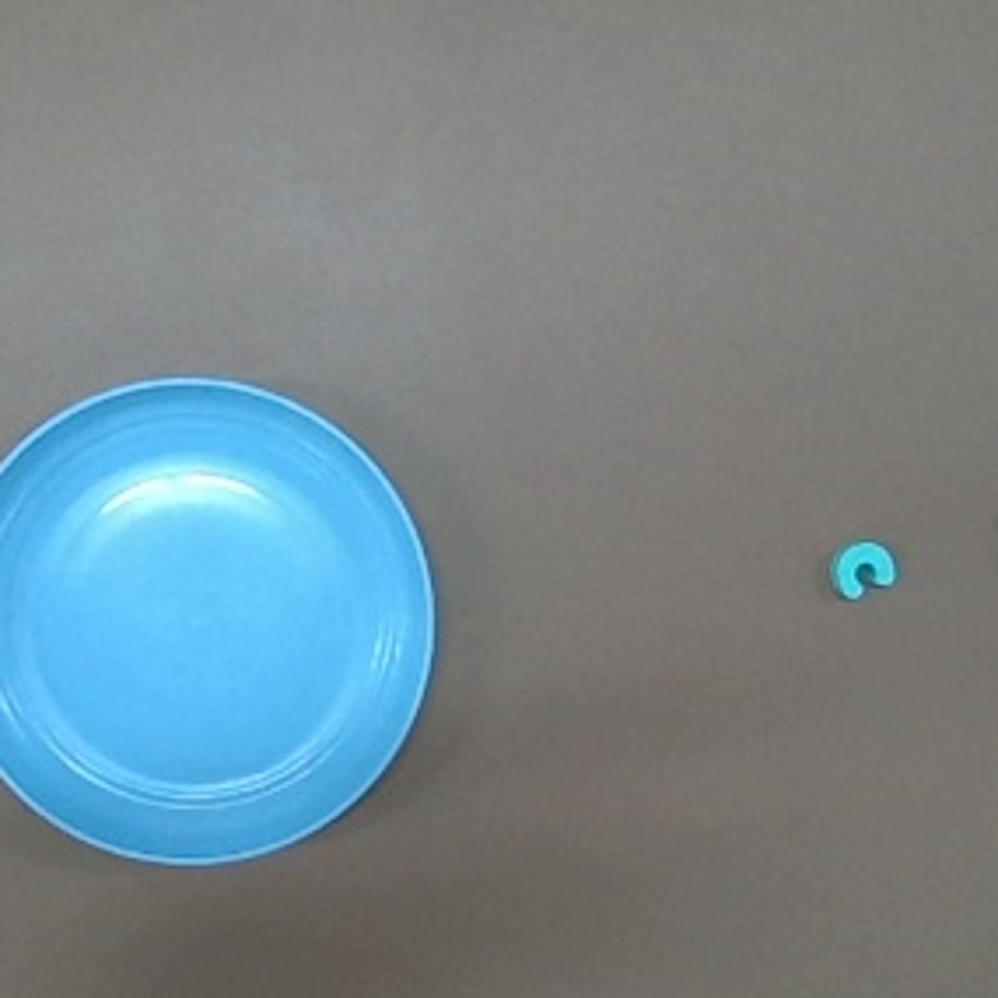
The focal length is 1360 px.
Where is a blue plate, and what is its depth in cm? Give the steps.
Pixel: (190, 600)
Edges: (189, 379), (189, 863)
Size in pixels = 863 − 379 = 484 px
Real size ≈ 19.9 cm
Depth = focal length × real size ÷ size in pixels = 1360 × 19.9 ÷ 484 = 55.9 cm
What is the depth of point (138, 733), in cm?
57.0
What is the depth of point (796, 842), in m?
0.585
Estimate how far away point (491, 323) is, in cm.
56.7
